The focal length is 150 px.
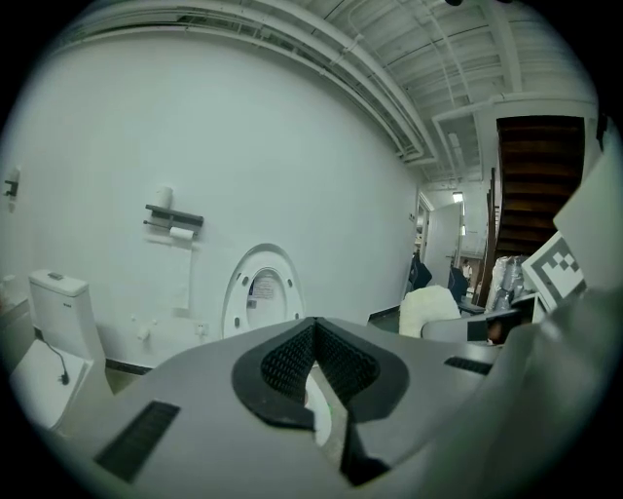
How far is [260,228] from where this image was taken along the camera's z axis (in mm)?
840

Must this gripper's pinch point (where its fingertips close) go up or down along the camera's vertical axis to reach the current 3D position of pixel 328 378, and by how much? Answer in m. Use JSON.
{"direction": "down", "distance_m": 0.043}

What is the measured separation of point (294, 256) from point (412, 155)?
2142mm

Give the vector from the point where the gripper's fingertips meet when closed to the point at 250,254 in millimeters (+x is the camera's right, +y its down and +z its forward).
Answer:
(-305, -19, 577)

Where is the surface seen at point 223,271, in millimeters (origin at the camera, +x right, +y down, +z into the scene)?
(-490, 132, 742)

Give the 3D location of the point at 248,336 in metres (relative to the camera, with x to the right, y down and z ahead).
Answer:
(-0.038, 0.054, 0.078)

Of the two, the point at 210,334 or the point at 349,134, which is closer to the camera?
the point at 210,334

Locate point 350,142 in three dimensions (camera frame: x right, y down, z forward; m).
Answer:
(0.377, -1.003, 1.199)

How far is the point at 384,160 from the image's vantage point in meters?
1.538

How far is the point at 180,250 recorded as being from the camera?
57.5 cm

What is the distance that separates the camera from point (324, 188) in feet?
3.516

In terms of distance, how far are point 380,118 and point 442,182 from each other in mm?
1967

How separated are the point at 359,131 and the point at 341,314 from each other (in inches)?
73.77

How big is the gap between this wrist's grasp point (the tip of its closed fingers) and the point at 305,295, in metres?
0.994

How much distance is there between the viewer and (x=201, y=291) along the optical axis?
2.226ft

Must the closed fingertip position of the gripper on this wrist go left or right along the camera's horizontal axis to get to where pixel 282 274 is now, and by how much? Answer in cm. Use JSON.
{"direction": "left", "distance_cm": 15.4}

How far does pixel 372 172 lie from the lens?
1.395m

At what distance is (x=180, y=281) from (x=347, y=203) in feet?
4.174

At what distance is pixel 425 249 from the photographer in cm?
268.0

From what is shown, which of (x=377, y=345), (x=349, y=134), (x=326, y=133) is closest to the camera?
(x=377, y=345)

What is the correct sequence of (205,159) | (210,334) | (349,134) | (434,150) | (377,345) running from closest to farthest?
(377,345)
(205,159)
(210,334)
(349,134)
(434,150)

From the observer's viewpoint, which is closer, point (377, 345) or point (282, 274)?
point (377, 345)

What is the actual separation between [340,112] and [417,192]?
1.908m

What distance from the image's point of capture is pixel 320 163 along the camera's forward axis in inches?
40.72

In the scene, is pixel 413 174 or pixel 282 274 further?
pixel 413 174

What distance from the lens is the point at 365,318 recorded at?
1.538 metres

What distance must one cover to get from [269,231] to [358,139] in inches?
51.52
